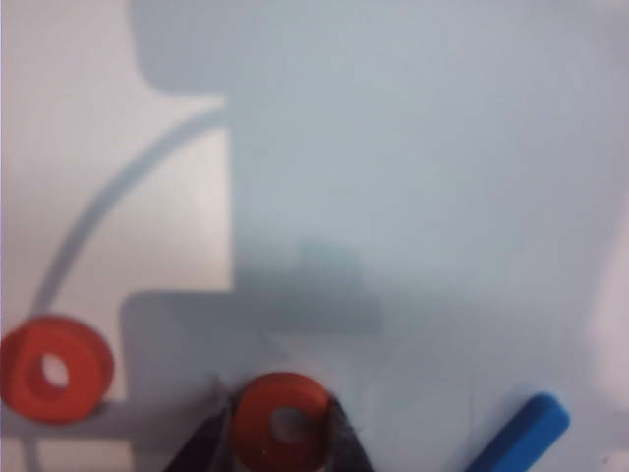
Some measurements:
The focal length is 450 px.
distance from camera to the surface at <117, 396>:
0.103 m
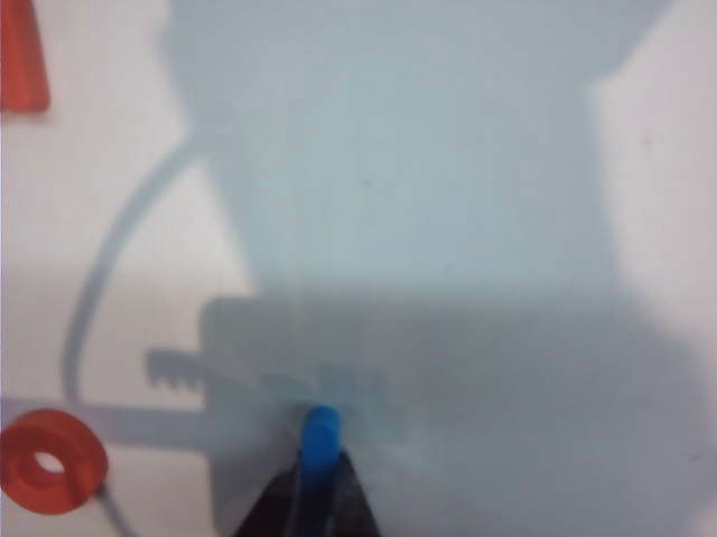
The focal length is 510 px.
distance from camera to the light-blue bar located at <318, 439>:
0.095 m
